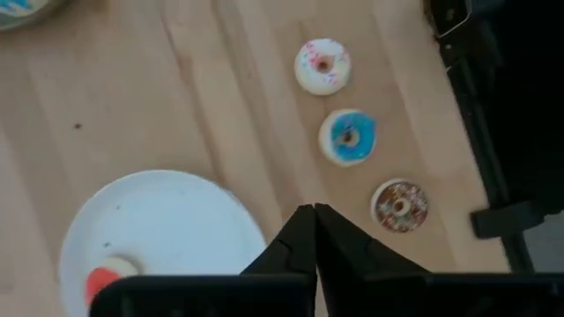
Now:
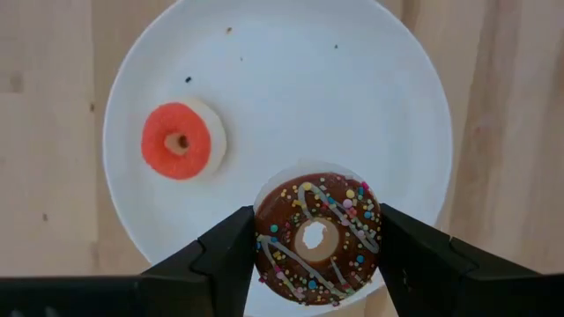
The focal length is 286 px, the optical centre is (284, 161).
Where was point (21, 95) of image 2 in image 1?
[13, 291]
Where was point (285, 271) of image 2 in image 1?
moved
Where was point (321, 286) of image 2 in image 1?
moved
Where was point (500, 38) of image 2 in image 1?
[275, 147]
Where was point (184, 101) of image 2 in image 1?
[104, 263]
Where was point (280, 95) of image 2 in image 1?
[163, 232]
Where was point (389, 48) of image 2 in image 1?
[207, 186]
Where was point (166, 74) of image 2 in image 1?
[93, 246]
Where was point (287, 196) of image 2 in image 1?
moved
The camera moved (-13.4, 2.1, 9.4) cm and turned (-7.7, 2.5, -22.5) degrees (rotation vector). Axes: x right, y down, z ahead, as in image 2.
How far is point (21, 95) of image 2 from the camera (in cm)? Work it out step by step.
Same point in image 1: (13, 291)
Lens distortion: small
Without the rotation = (13, 291) rotated by (7.7, -2.5, 22.5) degrees = (-27, 137)
Parallax in x = -27 - 21 = -48 px
Pixels from centre = -27 - 284 = -311 px
Depth = (focal length × move right - pixels from centre × move ahead) / parallax = (286 × (-13.4) - (-311) × 9.4) / (-48) = (-3832.4 - (-2923.4)) / (-48) = -909 / (-48) = 18.9 cm
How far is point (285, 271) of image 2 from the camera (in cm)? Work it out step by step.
Same point in image 1: it moved, so can't triangulate
Estimated depth ≈ 9.1 cm
